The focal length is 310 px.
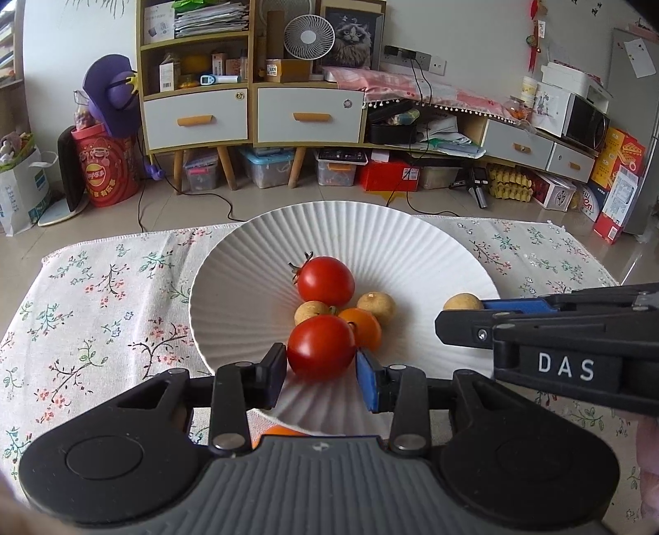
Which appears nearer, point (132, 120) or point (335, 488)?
point (335, 488)

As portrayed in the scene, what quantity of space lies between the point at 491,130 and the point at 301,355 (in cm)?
131.7

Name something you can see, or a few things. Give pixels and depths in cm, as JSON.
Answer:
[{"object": "orange cherry tomato", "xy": [362, 327], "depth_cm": 18.4}, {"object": "white ribbed plate", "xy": [412, 247], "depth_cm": 25.3}, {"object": "red cherry tomato", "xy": [325, 280], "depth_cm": 21.0}]

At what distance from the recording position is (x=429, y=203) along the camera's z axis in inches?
44.77

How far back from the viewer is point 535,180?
1296mm

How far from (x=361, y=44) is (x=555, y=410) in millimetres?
1338

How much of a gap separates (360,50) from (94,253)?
1.24 meters

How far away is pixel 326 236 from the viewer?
0.26 meters

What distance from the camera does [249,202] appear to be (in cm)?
104.6

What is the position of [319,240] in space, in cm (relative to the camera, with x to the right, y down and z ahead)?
(-0.1, -3.5, 26.2)

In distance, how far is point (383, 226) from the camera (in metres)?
0.27

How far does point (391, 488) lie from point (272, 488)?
0.02m

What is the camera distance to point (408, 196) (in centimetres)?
116.2

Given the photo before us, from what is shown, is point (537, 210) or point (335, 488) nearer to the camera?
point (335, 488)

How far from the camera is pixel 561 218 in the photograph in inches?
50.09

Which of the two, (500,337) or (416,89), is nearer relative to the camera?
(500,337)

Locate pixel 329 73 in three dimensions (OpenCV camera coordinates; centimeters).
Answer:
(3.3, -74.3, 91.2)

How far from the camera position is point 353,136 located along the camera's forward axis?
1.01 m
